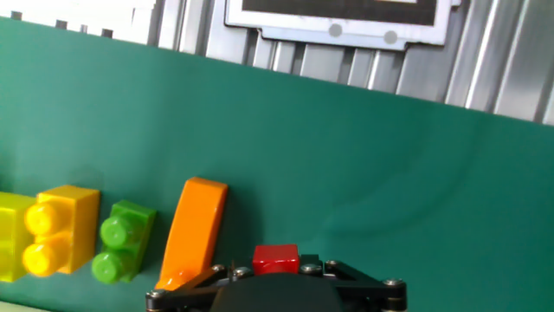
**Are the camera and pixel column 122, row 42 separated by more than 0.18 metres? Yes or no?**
yes

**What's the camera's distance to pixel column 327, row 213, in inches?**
13.3 inches or so.

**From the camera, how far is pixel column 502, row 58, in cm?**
31.2 centimetres.

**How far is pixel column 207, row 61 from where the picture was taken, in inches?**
Approximately 12.7 inches.

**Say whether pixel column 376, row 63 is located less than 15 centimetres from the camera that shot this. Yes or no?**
no

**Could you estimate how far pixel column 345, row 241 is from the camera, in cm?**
34.1 centimetres from the camera.

